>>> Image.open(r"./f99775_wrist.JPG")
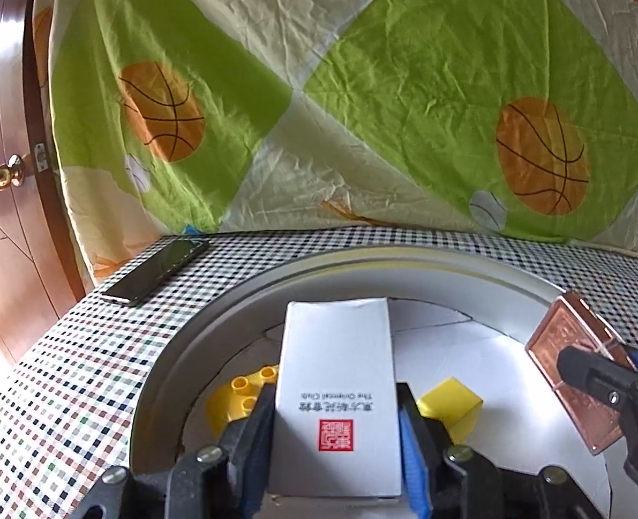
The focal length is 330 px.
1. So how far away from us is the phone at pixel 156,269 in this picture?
15.1 inches
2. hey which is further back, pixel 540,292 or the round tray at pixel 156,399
pixel 540,292
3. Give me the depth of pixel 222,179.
17.0 inches
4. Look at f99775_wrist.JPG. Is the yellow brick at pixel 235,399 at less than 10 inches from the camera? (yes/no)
yes
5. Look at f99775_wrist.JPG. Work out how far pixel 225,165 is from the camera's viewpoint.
16.8 inches
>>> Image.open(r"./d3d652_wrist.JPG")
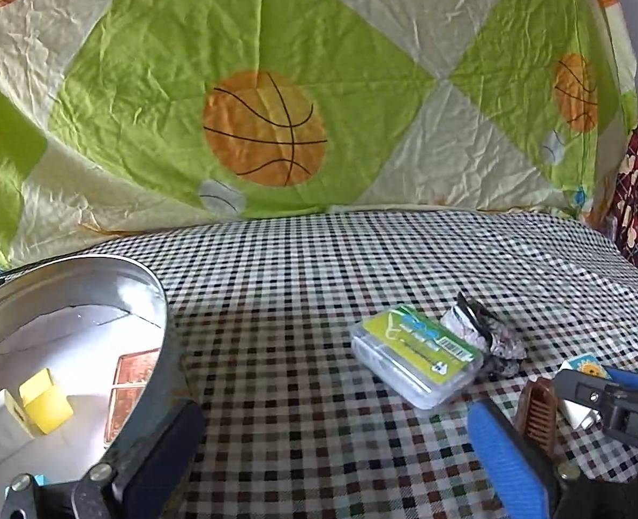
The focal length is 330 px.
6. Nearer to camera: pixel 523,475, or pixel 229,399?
pixel 523,475
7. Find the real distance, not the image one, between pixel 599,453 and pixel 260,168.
17.8 inches
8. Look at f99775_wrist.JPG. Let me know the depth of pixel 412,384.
7.8 inches
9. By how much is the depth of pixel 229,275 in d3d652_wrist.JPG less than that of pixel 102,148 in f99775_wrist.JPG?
4.2 inches
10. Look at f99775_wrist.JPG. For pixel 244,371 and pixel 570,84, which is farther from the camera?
pixel 570,84
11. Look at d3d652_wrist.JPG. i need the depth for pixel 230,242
15.7 inches
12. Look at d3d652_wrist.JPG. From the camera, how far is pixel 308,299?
11.2 inches
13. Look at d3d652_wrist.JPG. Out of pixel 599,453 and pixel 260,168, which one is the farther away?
pixel 260,168
